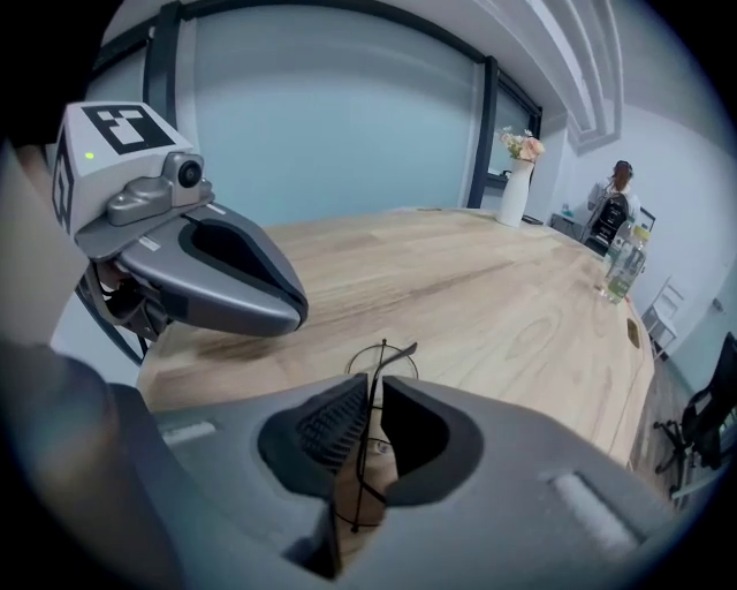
Input: Which is further off, point [407, 228] or point [375, 148]?
Output: My answer is point [375, 148].
Input: Which is further off, point [278, 361] or point [366, 328]?
Output: My answer is point [366, 328].
Input: Which is further off, point [263, 350] or point [247, 160]?
Output: My answer is point [247, 160].
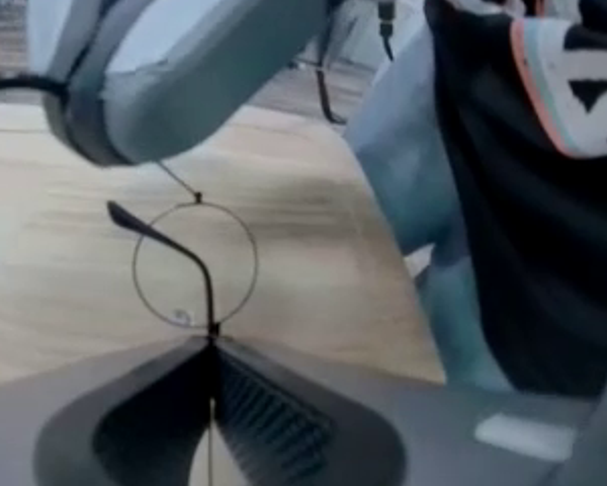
Input: Which is further off, point [229, 132] or point [357, 75]?
Output: My answer is point [357, 75].
Input: Which is further off, point [160, 227] or point [239, 205]?
Output: My answer is point [239, 205].
Input: Which is further off, point [336, 375] or point [17, 160]?
Output: My answer is point [17, 160].
